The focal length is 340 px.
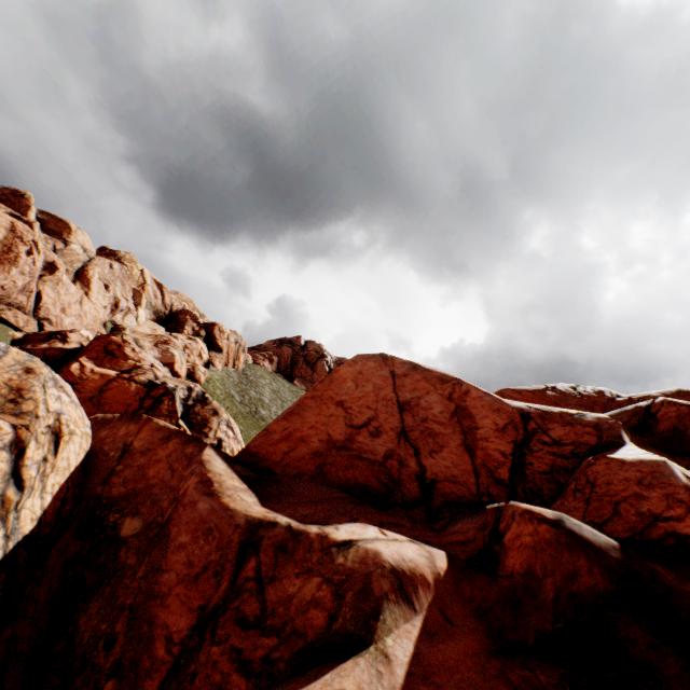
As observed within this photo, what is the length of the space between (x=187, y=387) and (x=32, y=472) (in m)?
11.1

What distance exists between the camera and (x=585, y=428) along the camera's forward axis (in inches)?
693

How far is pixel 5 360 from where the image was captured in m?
11.5

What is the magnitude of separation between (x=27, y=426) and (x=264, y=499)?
783 cm

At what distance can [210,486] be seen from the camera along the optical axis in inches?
468

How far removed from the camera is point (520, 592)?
31.5ft

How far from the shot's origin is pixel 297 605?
8.45 meters

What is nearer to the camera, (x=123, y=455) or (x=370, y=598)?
(x=370, y=598)

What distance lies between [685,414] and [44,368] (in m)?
30.2

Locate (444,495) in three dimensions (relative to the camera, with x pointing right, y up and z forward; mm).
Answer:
(5253, -7922, 18172)

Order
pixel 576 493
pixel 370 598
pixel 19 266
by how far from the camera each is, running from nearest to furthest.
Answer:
pixel 370 598 < pixel 576 493 < pixel 19 266

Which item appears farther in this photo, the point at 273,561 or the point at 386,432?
the point at 386,432

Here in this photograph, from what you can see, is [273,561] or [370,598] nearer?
[370,598]

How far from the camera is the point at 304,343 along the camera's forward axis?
79000mm

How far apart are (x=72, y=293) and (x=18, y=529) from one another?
20952 millimetres

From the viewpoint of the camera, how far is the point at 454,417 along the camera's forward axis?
2056cm

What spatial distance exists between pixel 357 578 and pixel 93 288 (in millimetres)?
29960

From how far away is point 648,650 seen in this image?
7.44 m

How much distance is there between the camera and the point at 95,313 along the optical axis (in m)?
27.8

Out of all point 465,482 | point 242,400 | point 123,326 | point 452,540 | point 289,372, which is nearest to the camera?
point 452,540

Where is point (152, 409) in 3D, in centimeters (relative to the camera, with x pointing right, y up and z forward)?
(-1062, -354, 1903)

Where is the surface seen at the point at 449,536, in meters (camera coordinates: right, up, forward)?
(3.74, -6.88, 12.40)

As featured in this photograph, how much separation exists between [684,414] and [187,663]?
81.9 ft
